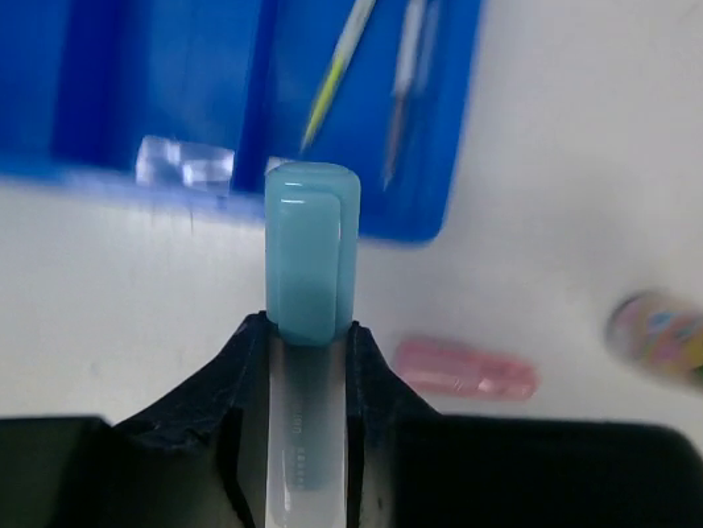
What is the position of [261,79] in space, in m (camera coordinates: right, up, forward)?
(-0.049, 0.100, 0.281)

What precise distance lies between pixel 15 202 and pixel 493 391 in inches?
11.64

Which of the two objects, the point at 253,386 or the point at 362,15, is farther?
the point at 362,15

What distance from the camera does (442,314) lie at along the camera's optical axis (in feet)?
1.012

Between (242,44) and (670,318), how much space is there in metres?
0.272

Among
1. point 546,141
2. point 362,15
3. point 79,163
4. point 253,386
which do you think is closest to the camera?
point 253,386

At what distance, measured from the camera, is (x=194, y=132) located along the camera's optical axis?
0.935 ft

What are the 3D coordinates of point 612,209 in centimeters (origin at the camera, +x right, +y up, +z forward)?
(15.4, 3.2, 31.2)

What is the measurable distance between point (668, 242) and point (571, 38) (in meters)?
0.133

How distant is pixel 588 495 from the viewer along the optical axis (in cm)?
3.1

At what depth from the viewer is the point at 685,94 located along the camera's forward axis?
0.310m

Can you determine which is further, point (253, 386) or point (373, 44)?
point (373, 44)

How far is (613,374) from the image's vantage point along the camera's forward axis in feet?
1.048

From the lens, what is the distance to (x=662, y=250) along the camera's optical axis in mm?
316

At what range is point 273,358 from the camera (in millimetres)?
110

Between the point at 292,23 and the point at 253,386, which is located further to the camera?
the point at 292,23

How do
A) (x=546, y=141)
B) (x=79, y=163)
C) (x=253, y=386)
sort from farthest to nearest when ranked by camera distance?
(x=546, y=141) → (x=79, y=163) → (x=253, y=386)

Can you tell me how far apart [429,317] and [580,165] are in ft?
0.412

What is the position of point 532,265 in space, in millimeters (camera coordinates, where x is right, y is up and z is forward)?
(107, -1, 311)

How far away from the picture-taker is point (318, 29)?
28.8 centimetres

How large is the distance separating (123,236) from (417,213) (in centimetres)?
17.2

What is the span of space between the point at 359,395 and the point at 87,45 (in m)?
0.241

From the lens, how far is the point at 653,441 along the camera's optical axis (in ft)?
0.114
